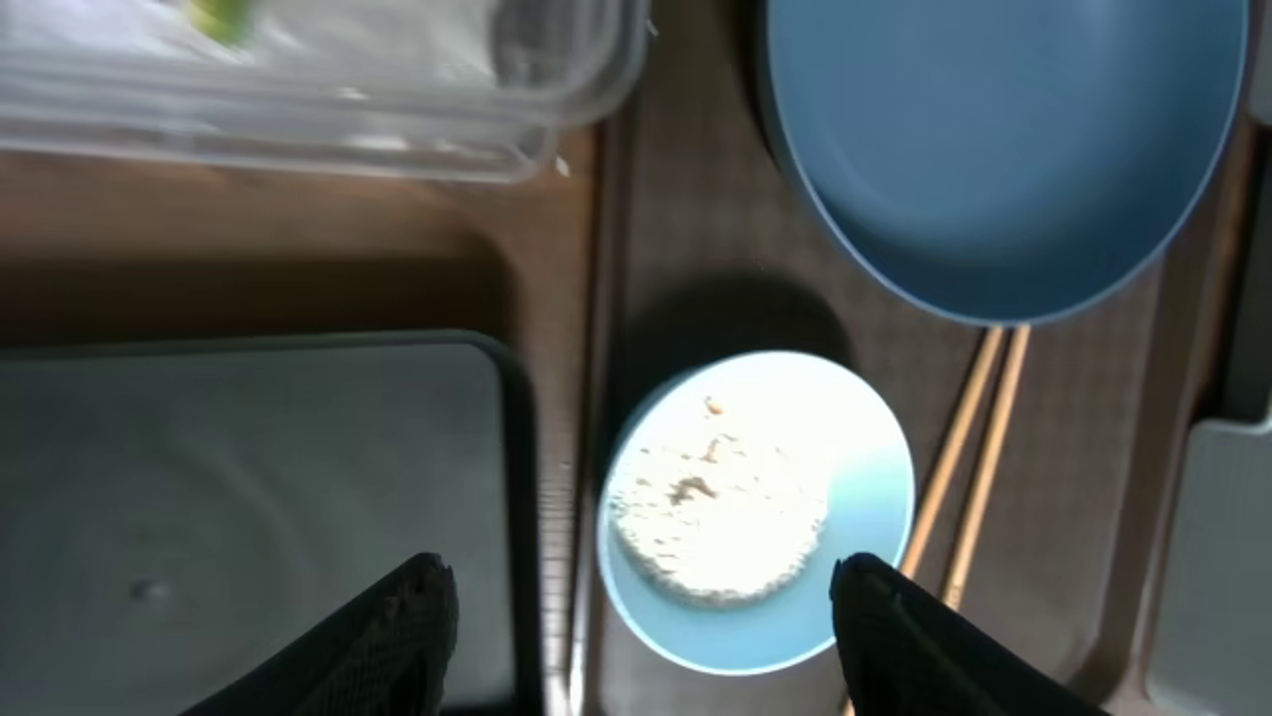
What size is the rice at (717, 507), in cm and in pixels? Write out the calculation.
True size ≈ 7.6 cm
Opposite edges: (644, 574), (785, 447)
Size in pixels = sqrt((785 - 644)^2 + (574 - 447)^2) = 190 px
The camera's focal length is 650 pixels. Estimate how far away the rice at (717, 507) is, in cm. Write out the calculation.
Depth = focal length * true size / size in pixels = 650 * 7.6 / 190 = 26.0 cm
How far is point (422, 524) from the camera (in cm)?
24.3
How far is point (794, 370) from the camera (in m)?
0.237
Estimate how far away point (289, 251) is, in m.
0.220
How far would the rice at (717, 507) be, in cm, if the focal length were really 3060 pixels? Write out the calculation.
Depth = focal length * true size / size in pixels = 3060 * 7.6 / 190 = 122.4 cm
